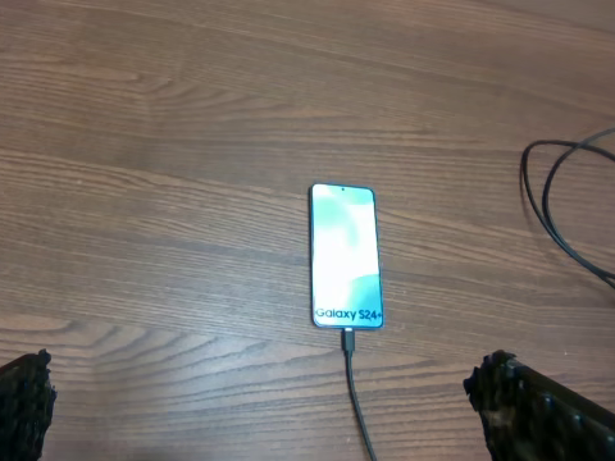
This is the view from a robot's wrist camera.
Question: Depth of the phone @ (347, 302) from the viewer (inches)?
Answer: 17.0 inches

